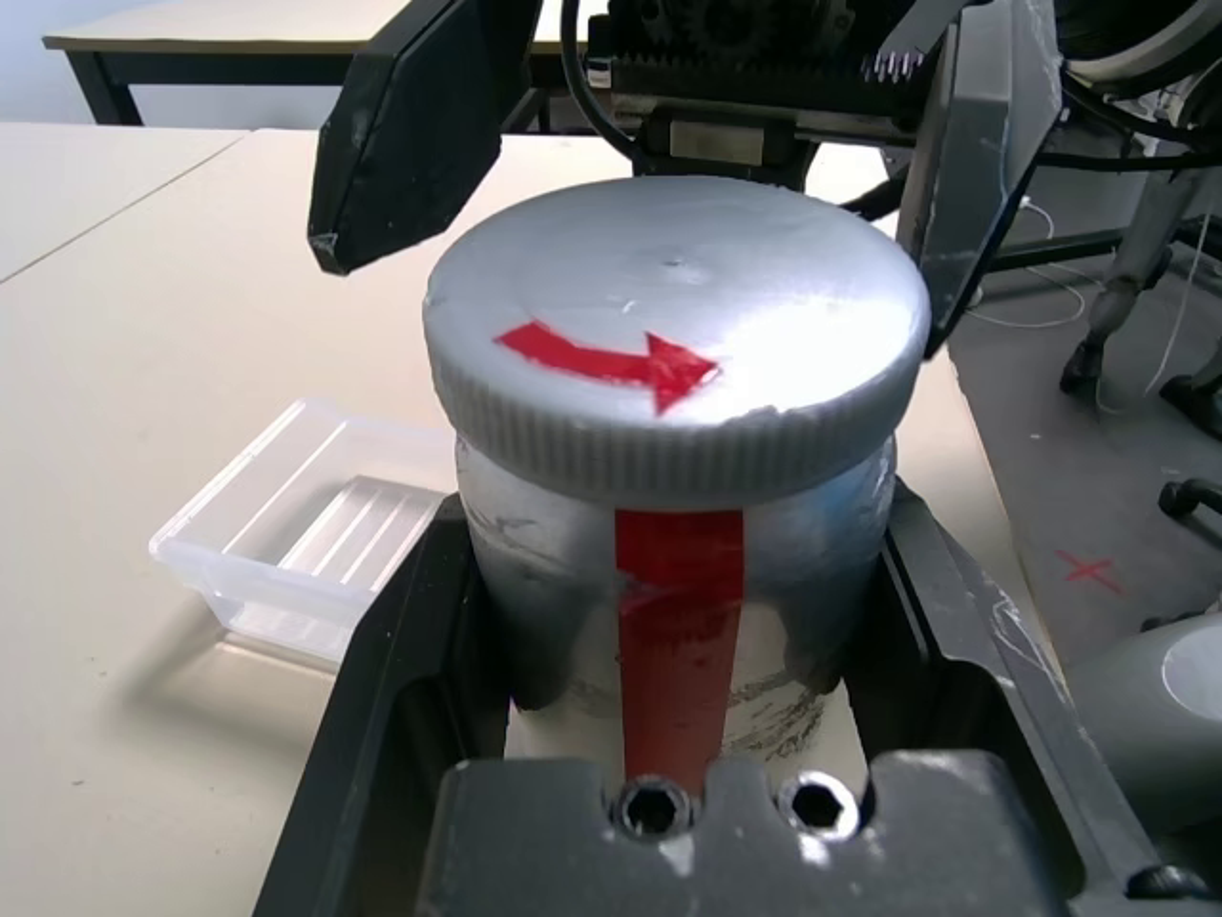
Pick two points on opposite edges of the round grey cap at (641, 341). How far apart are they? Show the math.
True span ~ 5.1 cm
Endpoints: (426, 341), (925, 341)
Apparent span = 925 - 426 = 499 px
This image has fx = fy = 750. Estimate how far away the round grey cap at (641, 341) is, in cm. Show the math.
Distance = focal length * true span / apparent span = 750 * 5.1 / 499 = 7.7 cm
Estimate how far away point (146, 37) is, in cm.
121.5
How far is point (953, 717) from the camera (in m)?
0.081
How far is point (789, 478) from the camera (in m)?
0.071
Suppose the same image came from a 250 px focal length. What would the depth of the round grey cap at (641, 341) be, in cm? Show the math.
Distance = focal length * true span / apparent span = 250 * 5.1 / 499 = 2.6 cm
